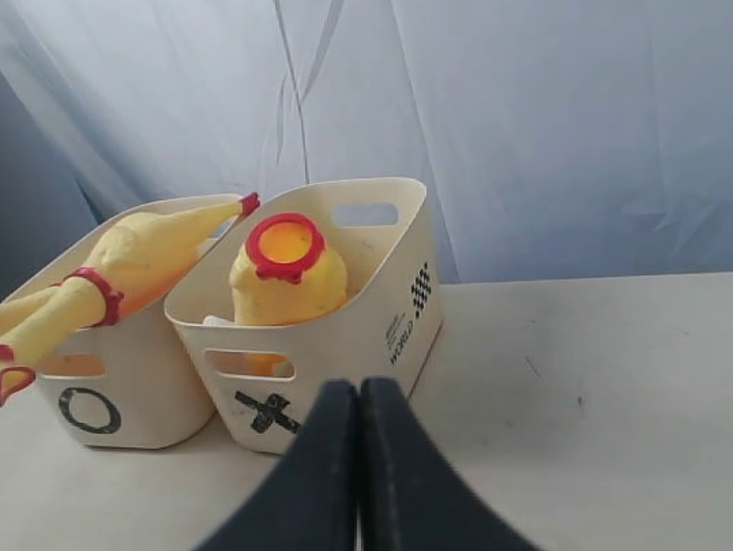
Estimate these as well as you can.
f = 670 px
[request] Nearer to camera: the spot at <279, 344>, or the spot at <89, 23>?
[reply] spot at <279, 344>
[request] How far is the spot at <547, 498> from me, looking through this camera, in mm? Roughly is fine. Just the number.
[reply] 468
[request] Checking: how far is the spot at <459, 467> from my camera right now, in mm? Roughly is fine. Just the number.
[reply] 508
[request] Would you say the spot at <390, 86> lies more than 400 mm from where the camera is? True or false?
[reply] true
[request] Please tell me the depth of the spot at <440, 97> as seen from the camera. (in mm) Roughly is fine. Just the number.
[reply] 744
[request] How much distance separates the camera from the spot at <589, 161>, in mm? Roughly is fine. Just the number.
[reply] 730
